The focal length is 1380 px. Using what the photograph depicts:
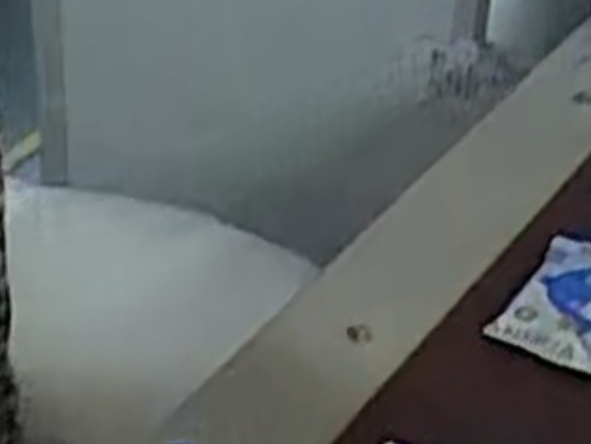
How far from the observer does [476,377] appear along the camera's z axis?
950 mm

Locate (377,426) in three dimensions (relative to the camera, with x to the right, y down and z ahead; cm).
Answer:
(5.1, 13.0, 89.2)

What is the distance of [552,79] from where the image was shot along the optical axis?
1.370m

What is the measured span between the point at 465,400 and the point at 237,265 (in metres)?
0.668

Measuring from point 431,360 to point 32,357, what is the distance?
2.064 feet

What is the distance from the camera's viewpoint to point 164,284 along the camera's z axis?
5.031ft

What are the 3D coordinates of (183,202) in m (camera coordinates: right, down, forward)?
(-0.129, -0.022, 1.589)

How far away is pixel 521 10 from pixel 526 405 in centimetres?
76.8

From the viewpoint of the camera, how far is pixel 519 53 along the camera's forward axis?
5.284 feet

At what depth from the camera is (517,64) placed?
5.329ft

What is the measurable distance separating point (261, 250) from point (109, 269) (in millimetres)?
190

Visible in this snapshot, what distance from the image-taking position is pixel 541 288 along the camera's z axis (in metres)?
1.011

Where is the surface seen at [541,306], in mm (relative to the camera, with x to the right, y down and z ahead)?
(172, 59, 995)

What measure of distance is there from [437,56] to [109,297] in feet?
1.824

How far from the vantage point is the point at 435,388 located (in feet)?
3.081

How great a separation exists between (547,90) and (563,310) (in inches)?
16.36

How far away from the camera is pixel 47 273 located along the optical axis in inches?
56.22

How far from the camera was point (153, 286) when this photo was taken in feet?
4.991
